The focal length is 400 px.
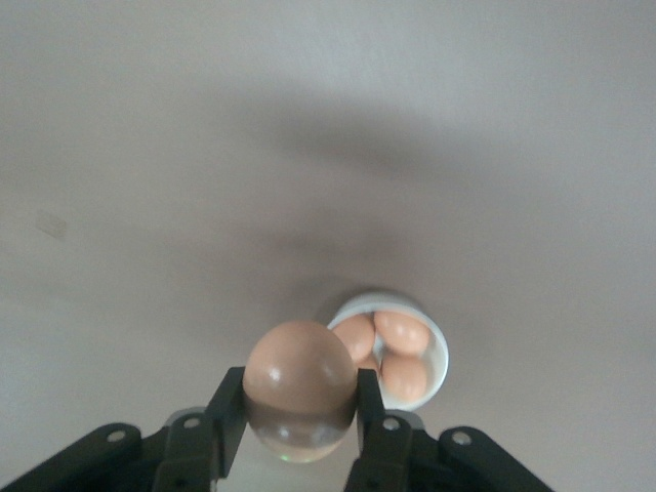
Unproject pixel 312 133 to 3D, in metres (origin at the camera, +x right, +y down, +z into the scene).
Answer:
(-0.016, -0.097, 0.336)

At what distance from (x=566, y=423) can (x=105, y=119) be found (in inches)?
21.83

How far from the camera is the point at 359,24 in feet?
1.00

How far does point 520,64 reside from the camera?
1.003 ft

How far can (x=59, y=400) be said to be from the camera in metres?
0.47

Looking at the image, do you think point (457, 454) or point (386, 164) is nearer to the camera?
point (457, 454)

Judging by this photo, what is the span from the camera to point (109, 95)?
33.6 cm

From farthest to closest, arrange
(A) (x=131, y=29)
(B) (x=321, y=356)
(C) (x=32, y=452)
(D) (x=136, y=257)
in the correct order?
(C) (x=32, y=452)
(D) (x=136, y=257)
(A) (x=131, y=29)
(B) (x=321, y=356)

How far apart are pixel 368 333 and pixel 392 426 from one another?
24.6 centimetres

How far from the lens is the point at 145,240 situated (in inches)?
15.10

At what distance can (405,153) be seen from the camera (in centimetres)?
33.7

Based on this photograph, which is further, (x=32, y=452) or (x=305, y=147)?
(x=32, y=452)

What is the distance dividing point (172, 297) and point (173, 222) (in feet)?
0.27

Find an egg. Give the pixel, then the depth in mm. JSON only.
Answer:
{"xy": [299, 381], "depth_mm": 131}

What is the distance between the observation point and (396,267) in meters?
0.38

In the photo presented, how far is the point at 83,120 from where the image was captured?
0.34m

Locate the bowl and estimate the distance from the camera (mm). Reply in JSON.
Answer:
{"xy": [440, 362], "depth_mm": 367}

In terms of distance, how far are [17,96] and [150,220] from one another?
0.490 feet

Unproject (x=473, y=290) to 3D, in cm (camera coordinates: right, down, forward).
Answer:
(13.6, 4.1, 37.9)
